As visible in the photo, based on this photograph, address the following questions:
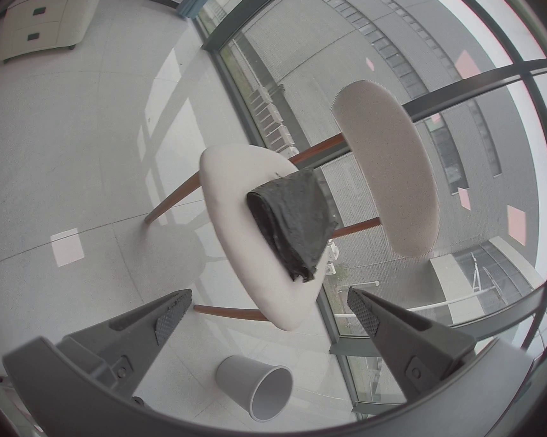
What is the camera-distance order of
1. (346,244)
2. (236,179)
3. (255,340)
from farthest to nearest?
(346,244) > (255,340) > (236,179)

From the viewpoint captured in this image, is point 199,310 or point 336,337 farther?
point 336,337

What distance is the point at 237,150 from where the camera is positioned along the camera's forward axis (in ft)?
0.934

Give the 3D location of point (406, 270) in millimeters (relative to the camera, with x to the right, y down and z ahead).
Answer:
(737, 291, 758)

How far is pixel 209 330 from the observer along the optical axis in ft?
1.706

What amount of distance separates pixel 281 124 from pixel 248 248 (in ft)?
2.975

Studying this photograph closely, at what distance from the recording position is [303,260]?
0.280 meters

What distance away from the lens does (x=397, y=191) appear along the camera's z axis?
0.325 metres

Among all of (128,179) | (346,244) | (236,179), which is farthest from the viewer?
(346,244)

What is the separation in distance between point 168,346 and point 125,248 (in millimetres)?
344

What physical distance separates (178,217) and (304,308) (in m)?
0.518

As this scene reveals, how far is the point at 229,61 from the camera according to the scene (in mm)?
920

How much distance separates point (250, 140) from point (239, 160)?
820 mm

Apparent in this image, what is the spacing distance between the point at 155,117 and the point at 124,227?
50.2 centimetres

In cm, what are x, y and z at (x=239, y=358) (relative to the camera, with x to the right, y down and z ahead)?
(-12.4, 55.2, 52.9)

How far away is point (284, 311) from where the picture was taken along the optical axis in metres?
0.266

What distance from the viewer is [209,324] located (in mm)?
532

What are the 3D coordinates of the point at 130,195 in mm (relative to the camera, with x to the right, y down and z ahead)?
(-478, -72, 438)

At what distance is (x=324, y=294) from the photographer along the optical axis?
3.555 feet

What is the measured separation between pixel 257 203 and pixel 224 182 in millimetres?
59

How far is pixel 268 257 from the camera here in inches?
10.26

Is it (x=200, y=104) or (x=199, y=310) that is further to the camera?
(x=200, y=104)

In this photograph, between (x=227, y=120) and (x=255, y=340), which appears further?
(x=227, y=120)
